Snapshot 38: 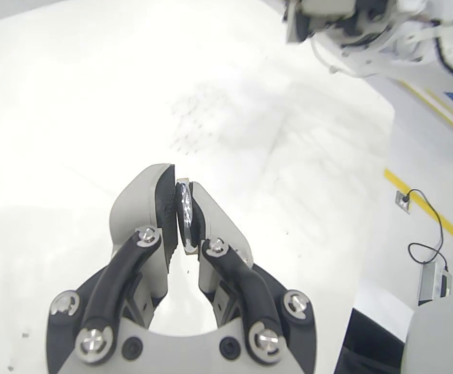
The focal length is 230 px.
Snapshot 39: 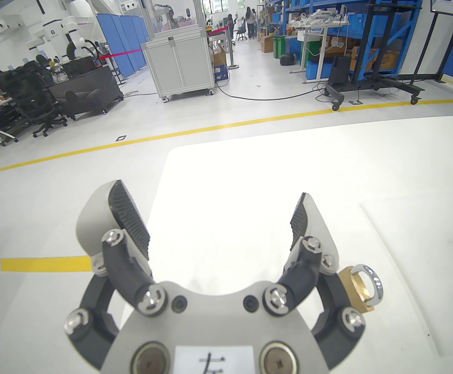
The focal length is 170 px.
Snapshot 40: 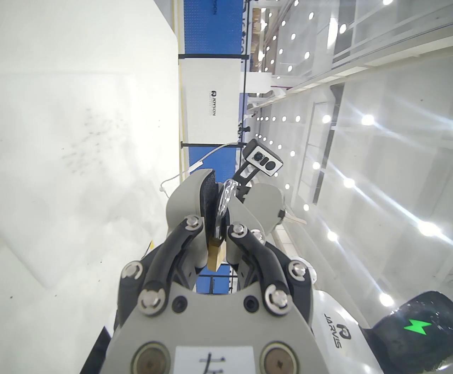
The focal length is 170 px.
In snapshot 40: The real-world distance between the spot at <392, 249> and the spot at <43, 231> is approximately 844 cm.
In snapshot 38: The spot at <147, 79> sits 31 cm from the camera.
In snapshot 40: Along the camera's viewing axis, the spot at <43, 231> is 16 cm out.
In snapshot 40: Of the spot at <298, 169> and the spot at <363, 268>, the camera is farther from the spot at <298, 169>.
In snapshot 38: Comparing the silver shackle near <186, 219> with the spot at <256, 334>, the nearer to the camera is the spot at <256, 334>.
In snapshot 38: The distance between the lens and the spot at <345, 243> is 34 cm.
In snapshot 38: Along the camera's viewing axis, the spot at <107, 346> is 5 cm out.
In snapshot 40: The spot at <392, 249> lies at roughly 547 cm from the camera.
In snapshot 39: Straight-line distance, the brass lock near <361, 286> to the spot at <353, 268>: 2 cm.
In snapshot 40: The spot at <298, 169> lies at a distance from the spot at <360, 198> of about 354 cm.
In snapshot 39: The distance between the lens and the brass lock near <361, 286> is 17 cm.
